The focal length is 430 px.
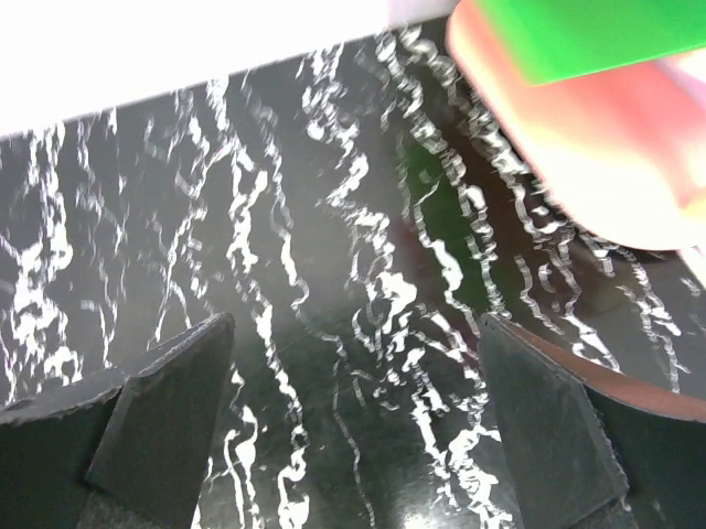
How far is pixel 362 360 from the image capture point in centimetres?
37.5

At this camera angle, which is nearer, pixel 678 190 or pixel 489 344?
pixel 489 344

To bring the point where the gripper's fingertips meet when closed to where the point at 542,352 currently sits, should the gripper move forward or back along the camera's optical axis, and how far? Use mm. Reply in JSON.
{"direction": "back", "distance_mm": 44}

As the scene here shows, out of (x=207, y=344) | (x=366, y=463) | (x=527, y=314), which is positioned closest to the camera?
(x=207, y=344)

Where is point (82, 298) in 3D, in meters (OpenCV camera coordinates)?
(-0.271, 0.028, 0.421)

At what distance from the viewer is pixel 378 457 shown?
0.340 m

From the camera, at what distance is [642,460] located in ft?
0.211

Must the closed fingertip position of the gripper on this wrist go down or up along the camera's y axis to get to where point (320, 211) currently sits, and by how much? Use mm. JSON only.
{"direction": "up", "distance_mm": 80}

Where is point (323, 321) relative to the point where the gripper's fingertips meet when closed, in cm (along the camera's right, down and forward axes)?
(-2.9, 2.8, 24.4)

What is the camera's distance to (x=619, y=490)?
70mm

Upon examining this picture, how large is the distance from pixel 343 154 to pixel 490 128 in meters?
0.166

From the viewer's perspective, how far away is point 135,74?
510 millimetres

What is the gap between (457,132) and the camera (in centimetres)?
48.0

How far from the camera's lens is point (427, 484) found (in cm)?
32.9

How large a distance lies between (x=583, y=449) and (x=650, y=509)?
1.6 cm

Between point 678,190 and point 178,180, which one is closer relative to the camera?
point 678,190

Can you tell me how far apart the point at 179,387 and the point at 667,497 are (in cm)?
10.0

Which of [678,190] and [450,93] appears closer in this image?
[678,190]

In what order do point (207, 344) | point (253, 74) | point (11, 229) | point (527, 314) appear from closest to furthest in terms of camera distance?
point (207, 344) → point (527, 314) → point (11, 229) → point (253, 74)

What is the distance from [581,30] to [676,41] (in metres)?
0.050

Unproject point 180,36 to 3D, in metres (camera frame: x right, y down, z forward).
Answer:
(-0.202, -0.265, 0.488)

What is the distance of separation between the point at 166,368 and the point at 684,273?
0.447m

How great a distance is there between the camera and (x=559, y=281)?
1.292 ft

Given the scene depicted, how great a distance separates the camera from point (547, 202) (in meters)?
0.432

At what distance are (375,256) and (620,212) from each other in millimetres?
228

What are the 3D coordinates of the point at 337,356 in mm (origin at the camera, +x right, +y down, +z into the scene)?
(-18, 76, 378)

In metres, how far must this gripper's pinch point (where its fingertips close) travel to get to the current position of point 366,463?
0.231
